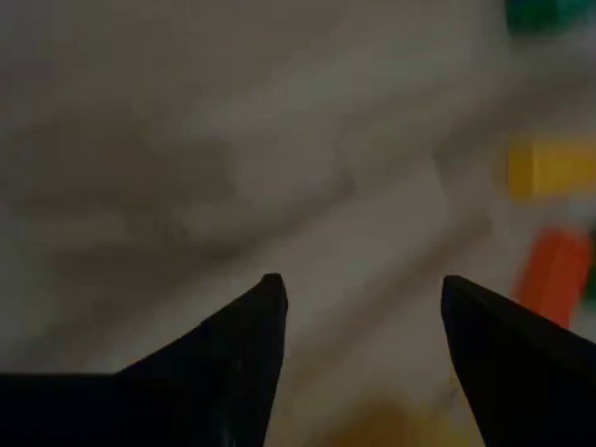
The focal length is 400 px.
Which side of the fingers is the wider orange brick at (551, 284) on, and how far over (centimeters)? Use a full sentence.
Relative to the jaws, the side-to-side position of the wider orange brick at (551, 284) is 13 centimeters to the right.
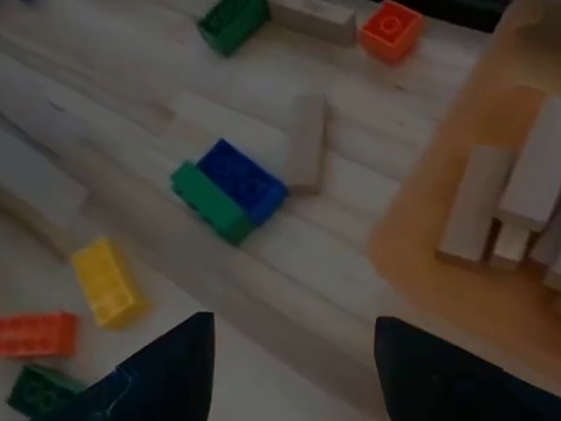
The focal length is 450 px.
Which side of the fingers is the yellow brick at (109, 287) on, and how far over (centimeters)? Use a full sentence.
Relative to the jaws, the side-to-side position of the yellow brick at (109, 287) is 12 centimeters to the left.
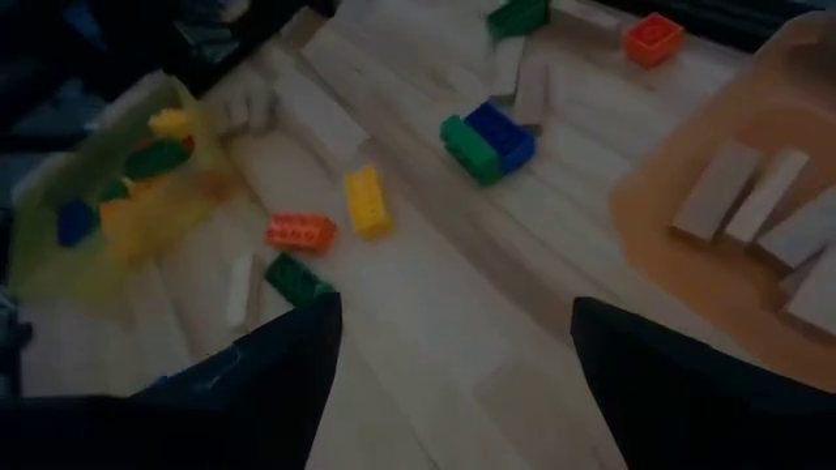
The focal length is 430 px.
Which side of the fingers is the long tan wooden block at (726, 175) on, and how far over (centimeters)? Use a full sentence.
Relative to the jaws, the side-to-side position of the long tan wooden block at (726, 175) is 19 centimeters to the right.
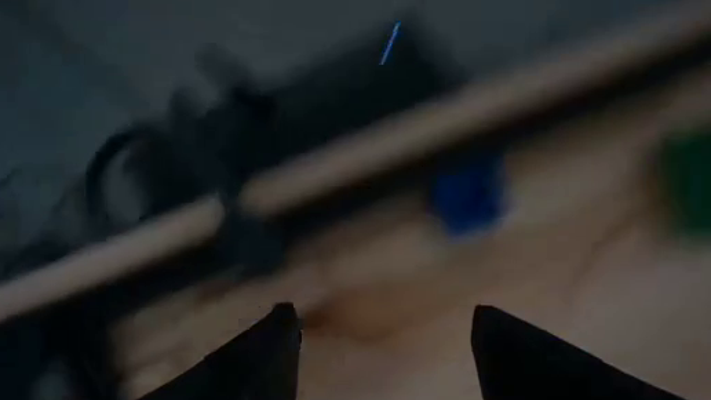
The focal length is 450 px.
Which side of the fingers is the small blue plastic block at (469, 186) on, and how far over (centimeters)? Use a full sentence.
Relative to the jaws, the side-to-side position of the small blue plastic block at (469, 186) is 5 centimeters to the right.
